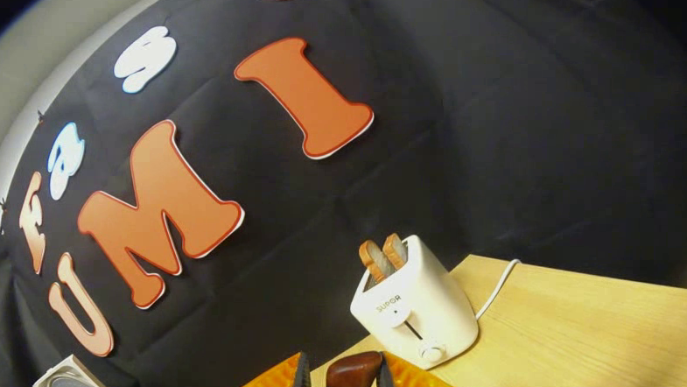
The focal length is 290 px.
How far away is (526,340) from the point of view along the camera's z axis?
0.34m

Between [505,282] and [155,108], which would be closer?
[155,108]

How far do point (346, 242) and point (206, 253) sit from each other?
21.3 centimetres

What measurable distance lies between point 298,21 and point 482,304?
0.68 m

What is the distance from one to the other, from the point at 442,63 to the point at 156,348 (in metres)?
0.79

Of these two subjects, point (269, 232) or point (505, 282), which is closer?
point (269, 232)

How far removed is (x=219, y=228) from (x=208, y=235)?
0.02 meters

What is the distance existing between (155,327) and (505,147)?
736 millimetres

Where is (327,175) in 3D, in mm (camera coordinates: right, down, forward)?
(-22, -29, 401)

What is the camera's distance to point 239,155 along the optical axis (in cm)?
38.8

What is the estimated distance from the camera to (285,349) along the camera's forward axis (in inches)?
15.69

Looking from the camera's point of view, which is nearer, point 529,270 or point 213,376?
point 213,376

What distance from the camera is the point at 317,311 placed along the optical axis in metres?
0.40

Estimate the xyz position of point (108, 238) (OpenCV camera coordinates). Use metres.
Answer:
(-0.416, 0.071, 0.363)

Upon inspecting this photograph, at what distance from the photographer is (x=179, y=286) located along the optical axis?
1.230ft

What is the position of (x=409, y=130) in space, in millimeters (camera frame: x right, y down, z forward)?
(101, -114, 420)

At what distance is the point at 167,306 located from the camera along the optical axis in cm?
37.2

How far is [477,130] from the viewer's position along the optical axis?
436 mm

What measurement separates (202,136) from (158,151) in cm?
8.1

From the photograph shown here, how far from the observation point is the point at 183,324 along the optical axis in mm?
375

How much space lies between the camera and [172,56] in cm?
39.8
